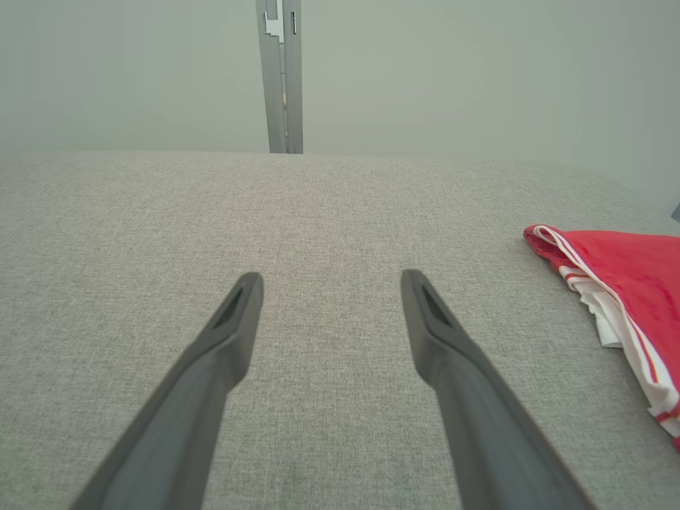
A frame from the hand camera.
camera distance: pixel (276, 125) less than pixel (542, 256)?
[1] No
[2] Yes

1

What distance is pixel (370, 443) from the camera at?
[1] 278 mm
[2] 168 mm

2

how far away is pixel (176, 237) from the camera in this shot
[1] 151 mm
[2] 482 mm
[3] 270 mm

3

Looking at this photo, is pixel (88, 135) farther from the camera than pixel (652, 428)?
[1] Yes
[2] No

1

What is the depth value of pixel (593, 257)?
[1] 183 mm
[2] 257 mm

2

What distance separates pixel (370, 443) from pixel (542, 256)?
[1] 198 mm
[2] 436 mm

1

